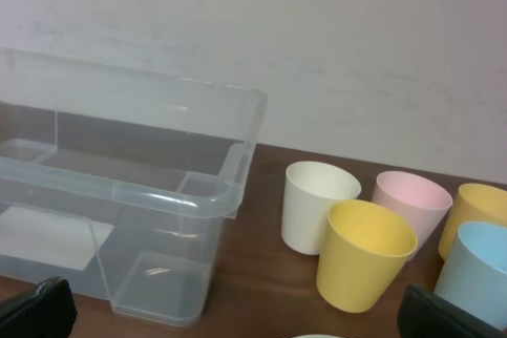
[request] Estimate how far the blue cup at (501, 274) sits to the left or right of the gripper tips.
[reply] right by 20.5 cm
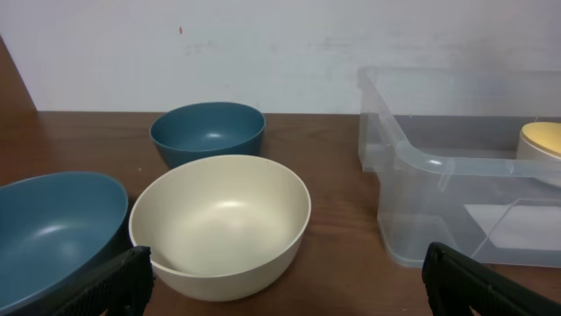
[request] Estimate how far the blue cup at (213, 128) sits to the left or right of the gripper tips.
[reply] left by 11.7 cm
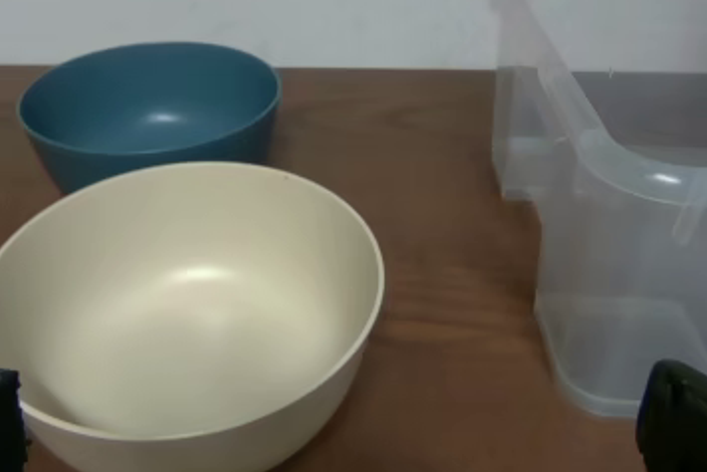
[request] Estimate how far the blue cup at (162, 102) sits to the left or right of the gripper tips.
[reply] left by 12.0 cm
